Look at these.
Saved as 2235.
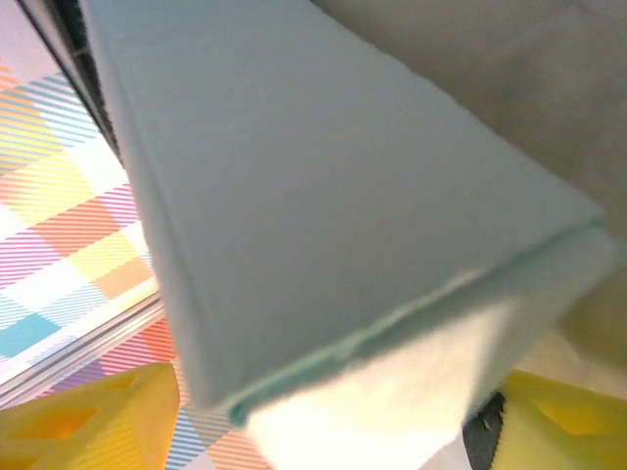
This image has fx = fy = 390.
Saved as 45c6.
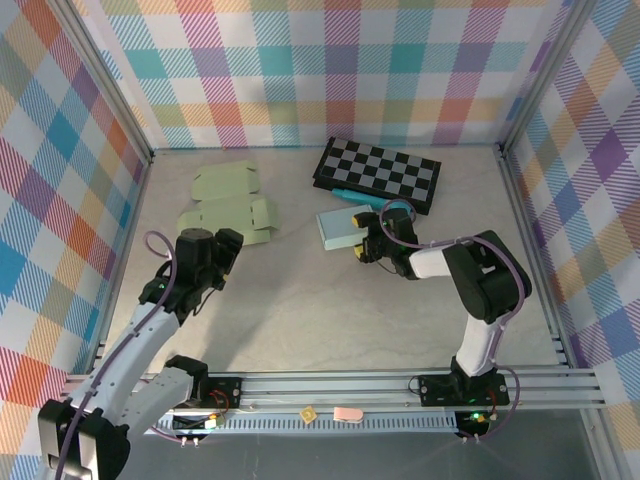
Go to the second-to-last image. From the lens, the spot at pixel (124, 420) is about seven centimetres away.
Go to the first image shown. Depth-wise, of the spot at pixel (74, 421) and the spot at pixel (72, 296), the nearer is the spot at pixel (74, 421).
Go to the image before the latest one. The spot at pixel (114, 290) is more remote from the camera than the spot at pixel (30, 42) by thirty-five centimetres.
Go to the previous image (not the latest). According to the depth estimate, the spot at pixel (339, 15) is eight centimetres from the camera.
